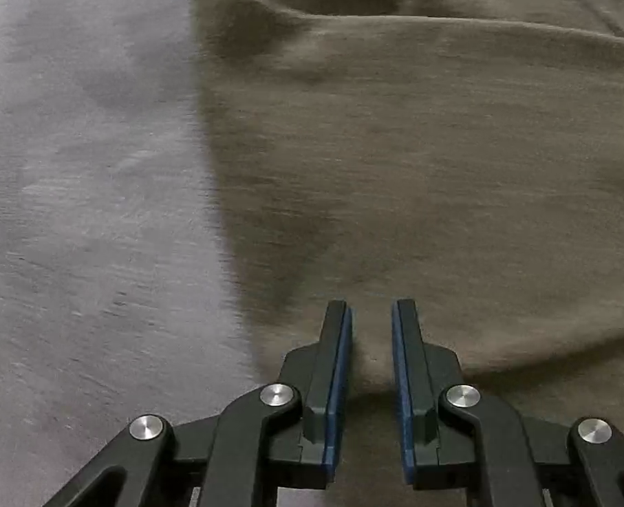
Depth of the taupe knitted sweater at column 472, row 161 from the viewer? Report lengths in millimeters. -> Roughly 132 mm
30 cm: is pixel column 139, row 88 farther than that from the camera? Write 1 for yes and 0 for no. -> 0
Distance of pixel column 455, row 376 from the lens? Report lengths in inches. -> Roughly 3.4 in
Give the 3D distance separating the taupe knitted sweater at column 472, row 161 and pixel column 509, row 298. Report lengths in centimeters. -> Roughly 4.7 cm
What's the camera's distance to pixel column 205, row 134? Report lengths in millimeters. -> Roughly 146 mm
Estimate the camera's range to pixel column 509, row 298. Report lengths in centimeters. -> Roughly 12.4 cm
